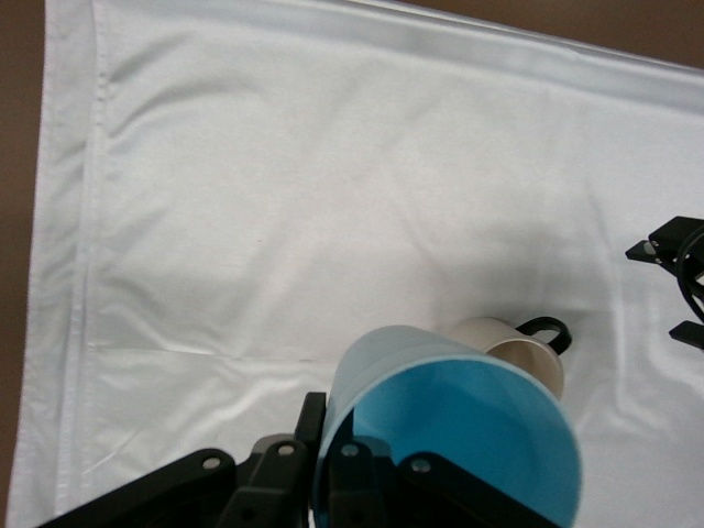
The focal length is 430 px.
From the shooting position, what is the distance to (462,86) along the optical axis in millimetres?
418

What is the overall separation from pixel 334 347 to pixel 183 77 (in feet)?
0.98

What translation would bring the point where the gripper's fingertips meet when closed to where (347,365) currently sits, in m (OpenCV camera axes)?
(0.007, -0.023, 0.007)

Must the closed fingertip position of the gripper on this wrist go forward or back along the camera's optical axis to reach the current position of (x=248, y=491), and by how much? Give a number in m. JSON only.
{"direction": "back", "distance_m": 0.072}

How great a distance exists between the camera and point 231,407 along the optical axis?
0.44 m

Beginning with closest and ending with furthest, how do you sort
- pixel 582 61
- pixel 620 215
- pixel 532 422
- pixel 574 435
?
pixel 574 435 < pixel 532 422 < pixel 582 61 < pixel 620 215

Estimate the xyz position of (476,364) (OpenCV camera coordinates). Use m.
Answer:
(0.051, 0.041, 0.180)

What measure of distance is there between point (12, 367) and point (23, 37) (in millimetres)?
310

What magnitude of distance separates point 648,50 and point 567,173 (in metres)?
0.15

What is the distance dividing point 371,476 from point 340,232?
13.17 inches

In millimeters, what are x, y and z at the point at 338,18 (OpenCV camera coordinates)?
(-16, -236, 399)

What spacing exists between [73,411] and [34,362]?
6.2cm

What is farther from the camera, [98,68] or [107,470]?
[107,470]

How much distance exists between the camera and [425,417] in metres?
0.20

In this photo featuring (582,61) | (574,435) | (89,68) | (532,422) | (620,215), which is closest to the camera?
(574,435)

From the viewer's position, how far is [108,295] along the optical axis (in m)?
0.41

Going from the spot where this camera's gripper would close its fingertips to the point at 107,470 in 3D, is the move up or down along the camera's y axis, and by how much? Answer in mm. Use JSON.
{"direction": "down", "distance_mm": 146}

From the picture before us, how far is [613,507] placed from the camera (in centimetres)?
50.2

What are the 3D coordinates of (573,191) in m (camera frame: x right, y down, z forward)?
(0.228, -0.081, 0.444)

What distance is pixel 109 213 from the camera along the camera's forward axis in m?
0.40

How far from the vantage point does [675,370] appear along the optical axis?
1.590 feet

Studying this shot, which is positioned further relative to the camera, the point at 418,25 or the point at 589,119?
the point at 589,119

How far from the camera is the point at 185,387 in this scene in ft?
1.42

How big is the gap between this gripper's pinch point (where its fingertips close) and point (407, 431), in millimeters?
52

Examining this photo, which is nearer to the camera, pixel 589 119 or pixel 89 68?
pixel 89 68

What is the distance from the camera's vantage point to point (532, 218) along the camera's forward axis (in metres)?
0.44

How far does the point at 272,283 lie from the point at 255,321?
43 mm
